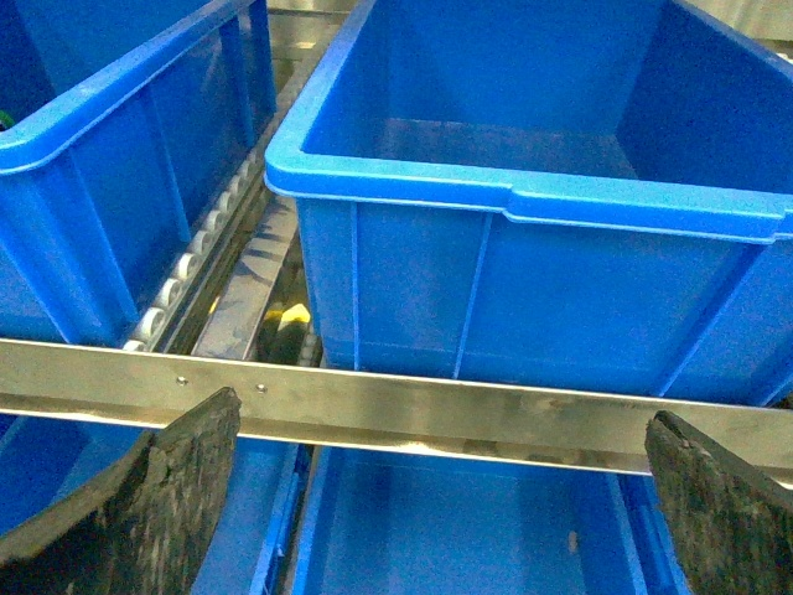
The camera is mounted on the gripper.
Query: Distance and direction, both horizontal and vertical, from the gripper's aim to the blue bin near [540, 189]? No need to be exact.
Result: For the TCP to aim directly at the blue bin near [540, 189], the required in-plane correction is 5 cm to the right and 1 cm up.
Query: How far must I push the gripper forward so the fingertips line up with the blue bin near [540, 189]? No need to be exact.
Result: The approach-axis offset between the TCP and the blue bin near [540, 189] is 13 cm.
